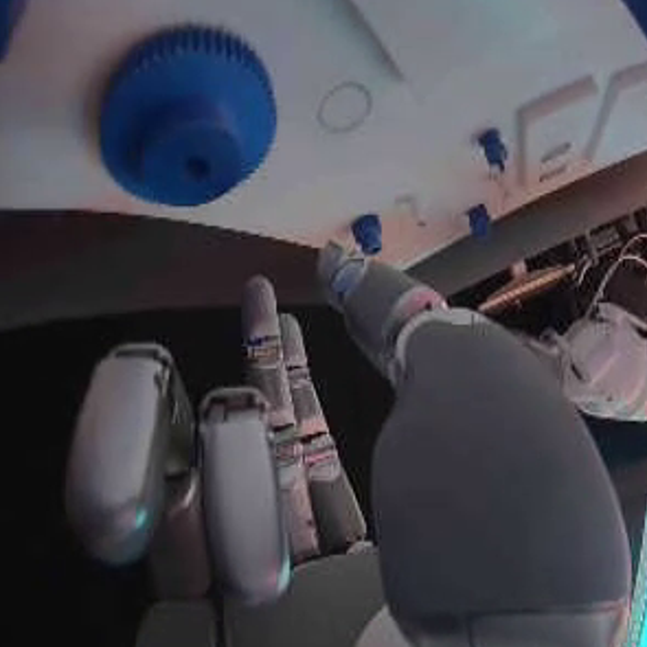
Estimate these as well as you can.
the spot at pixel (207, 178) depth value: 9.8 cm
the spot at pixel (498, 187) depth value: 22.8 cm
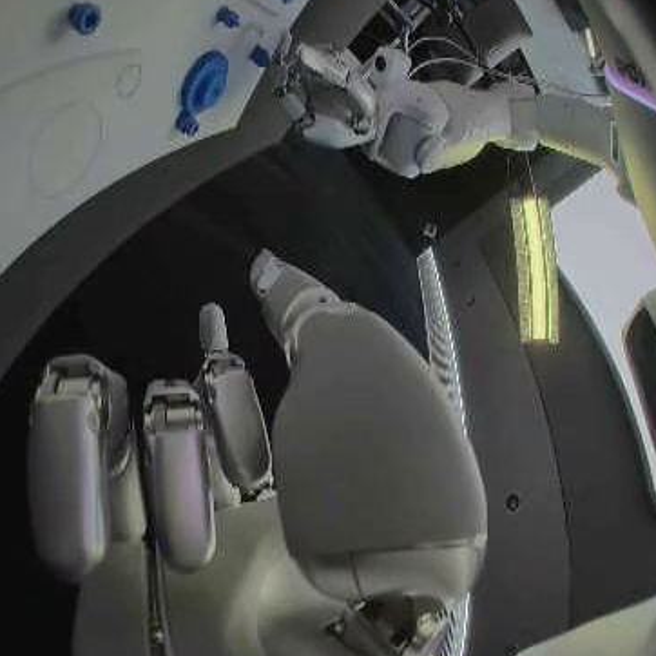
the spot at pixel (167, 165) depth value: 25.9 cm
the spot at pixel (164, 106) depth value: 16.6 cm
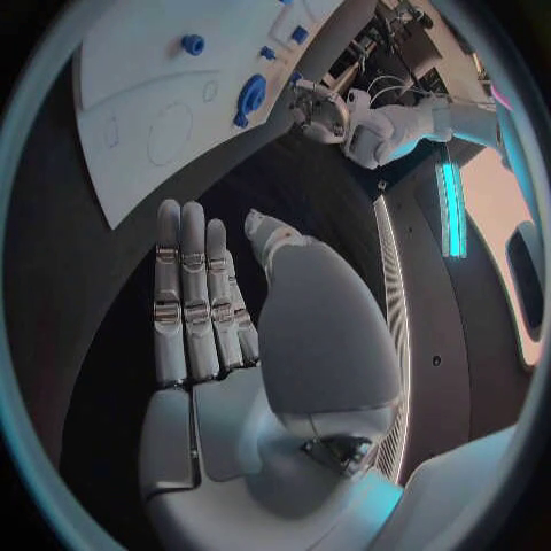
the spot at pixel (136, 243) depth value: 18.2 cm
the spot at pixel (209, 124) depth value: 16.9 cm
